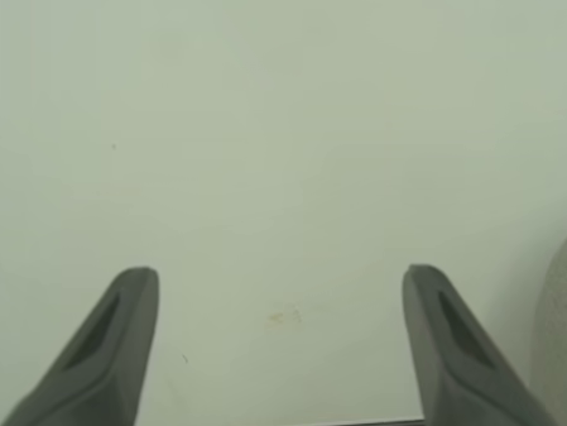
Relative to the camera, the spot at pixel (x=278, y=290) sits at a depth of 64cm.
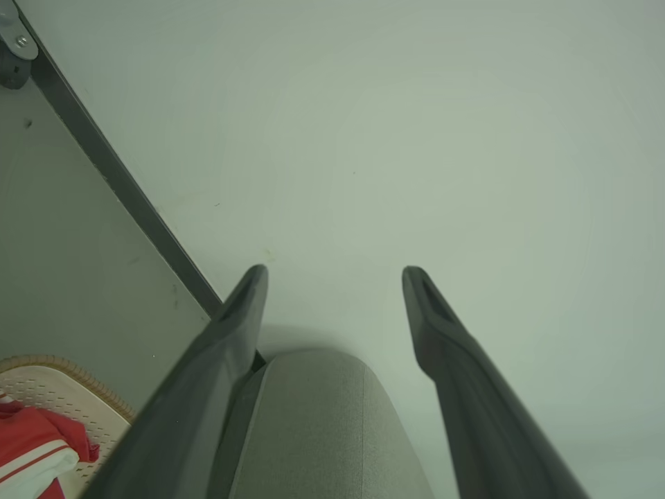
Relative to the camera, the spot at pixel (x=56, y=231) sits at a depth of 51cm.
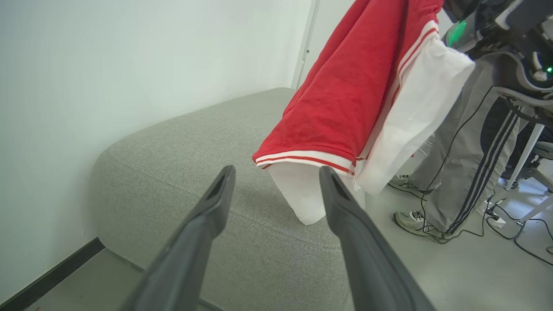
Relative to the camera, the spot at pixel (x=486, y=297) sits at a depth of 71cm.
